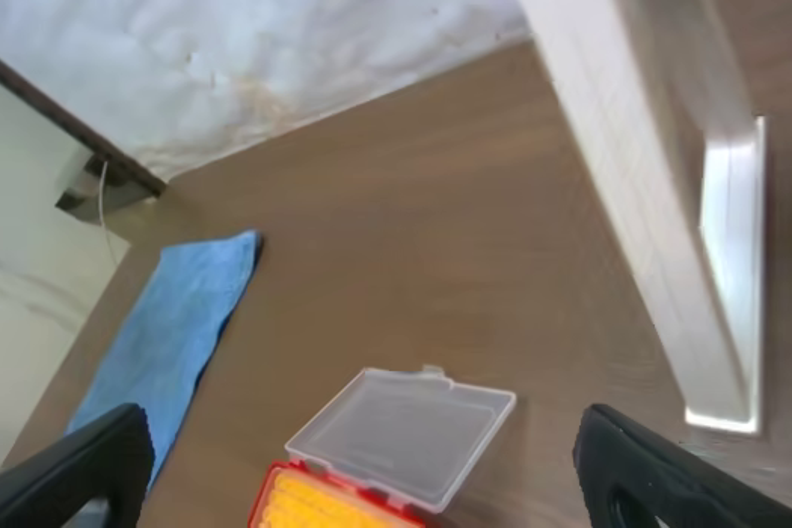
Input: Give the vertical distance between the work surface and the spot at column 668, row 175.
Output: approx. 5.5 in
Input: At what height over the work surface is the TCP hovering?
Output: approx. 7.5 in
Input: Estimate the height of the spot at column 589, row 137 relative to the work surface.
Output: approx. 6.3 in
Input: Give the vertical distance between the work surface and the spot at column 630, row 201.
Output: approx. 5.3 in
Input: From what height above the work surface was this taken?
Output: approx. 10.5 in
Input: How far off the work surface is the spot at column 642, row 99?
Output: approx. 6.5 in
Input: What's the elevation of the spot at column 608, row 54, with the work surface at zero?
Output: approx. 7.1 in
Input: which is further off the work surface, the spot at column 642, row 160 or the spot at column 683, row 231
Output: the spot at column 642, row 160
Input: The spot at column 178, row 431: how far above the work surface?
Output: approx. 0.0 in
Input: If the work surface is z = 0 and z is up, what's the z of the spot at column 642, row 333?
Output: approx. 0.0 in
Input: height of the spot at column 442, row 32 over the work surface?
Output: approx. 1.6 in
